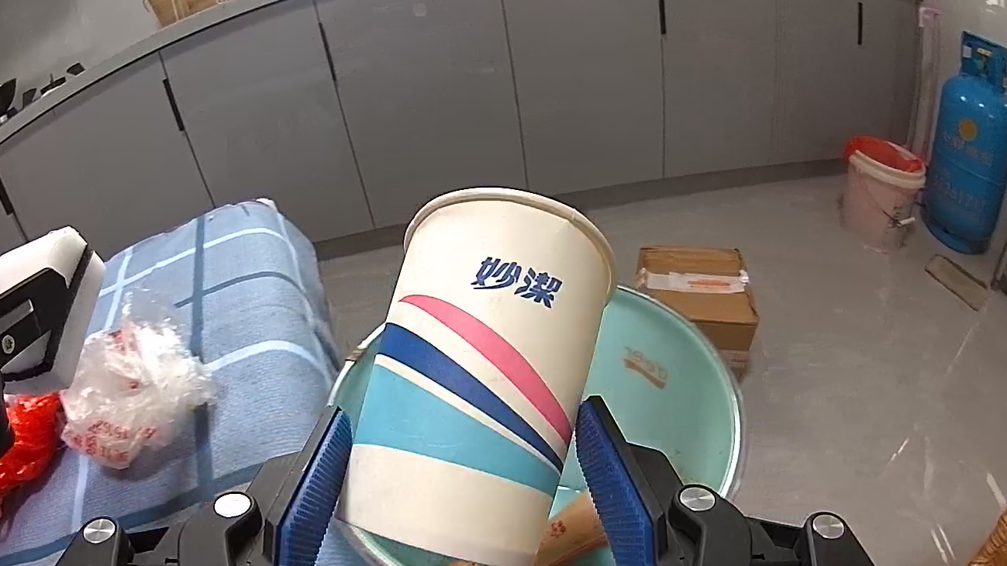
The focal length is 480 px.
Edge to edge, the paper cup at (462, 433) spans 50 mm.
